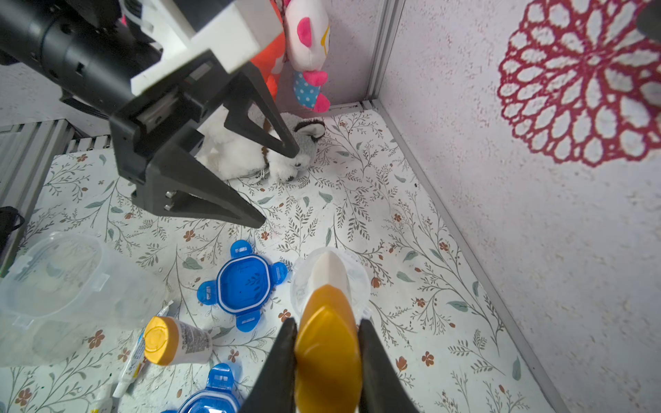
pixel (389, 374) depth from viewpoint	6.6 centimetres
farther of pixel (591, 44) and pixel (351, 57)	pixel (351, 57)
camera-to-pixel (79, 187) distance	42.7 centimetres
